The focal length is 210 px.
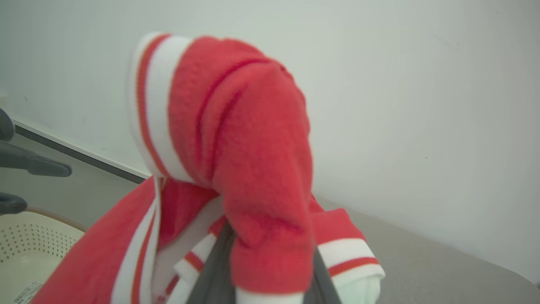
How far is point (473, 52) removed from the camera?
0.477 metres

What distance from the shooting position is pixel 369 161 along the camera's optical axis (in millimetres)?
641

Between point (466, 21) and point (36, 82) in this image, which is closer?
point (466, 21)

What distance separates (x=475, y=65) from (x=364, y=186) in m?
0.427

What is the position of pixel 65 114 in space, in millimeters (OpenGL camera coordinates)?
(-802, 207, -789)

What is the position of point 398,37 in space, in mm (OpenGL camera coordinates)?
(330, 325, -501)

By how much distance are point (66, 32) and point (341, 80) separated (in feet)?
3.004

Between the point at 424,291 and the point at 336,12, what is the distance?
68.2 cm

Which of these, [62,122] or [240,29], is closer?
[240,29]

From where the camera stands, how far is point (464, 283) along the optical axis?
48.5 centimetres

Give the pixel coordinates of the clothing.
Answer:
[249,169]

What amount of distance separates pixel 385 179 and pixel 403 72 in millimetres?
315

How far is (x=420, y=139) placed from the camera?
58.6 cm

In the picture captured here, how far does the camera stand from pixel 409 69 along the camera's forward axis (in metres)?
0.525

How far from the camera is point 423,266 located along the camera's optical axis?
469 millimetres

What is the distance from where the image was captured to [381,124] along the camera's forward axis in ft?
1.948

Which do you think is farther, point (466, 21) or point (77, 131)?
point (77, 131)

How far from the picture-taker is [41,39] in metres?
0.686
